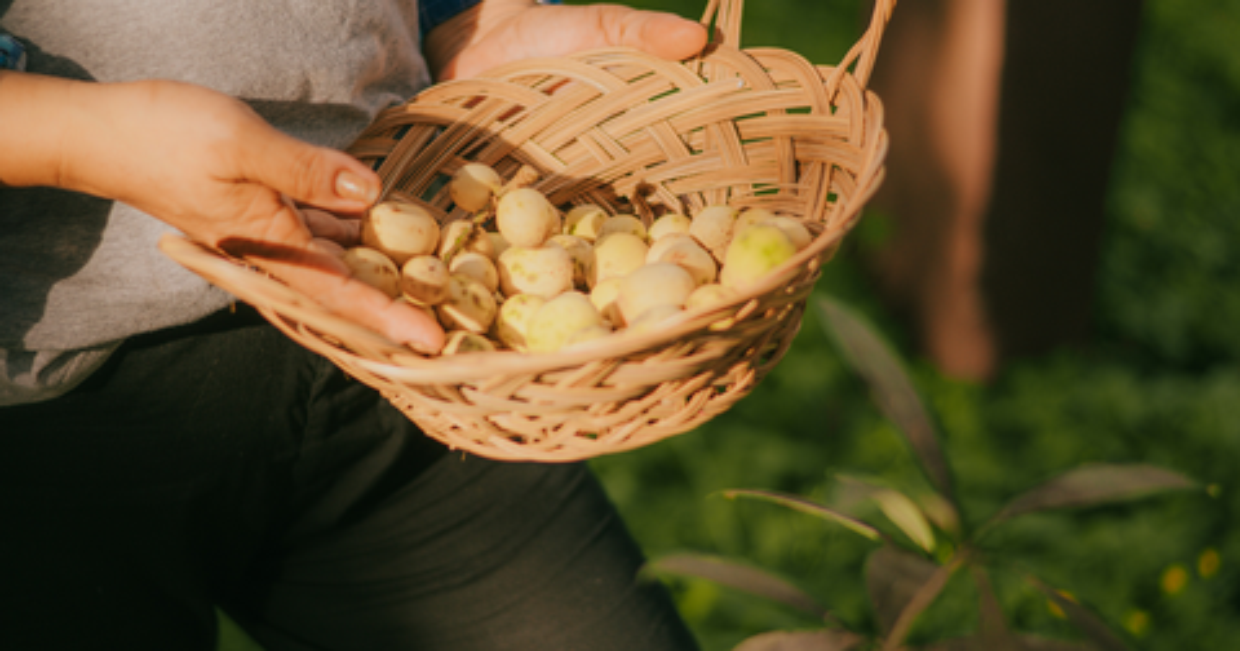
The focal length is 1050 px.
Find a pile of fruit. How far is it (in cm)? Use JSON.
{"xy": [561, 262], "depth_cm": 51.3}
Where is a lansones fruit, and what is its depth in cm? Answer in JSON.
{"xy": [561, 321], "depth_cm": 45.1}
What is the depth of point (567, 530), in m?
0.54
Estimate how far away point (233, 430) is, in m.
0.46
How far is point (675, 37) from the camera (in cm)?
53.5
